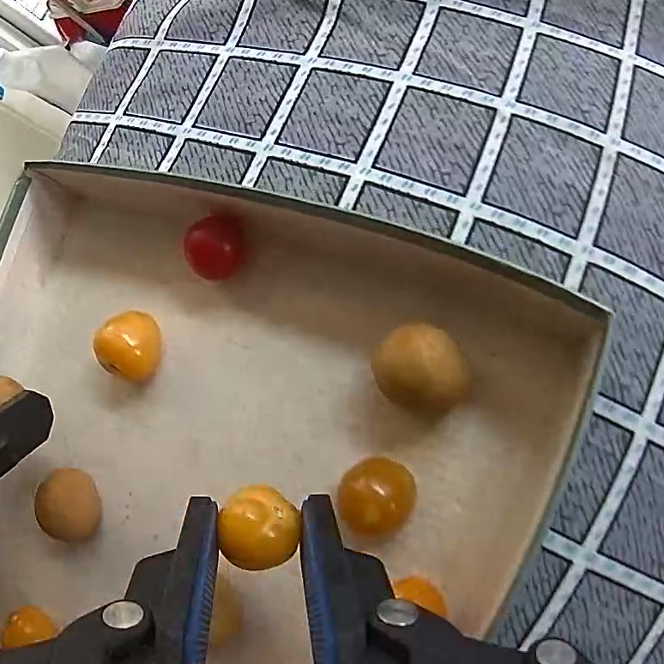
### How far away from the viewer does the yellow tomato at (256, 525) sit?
11.8 cm, roughly.

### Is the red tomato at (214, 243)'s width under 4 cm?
Yes

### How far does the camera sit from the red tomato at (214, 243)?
16.7 cm or so.

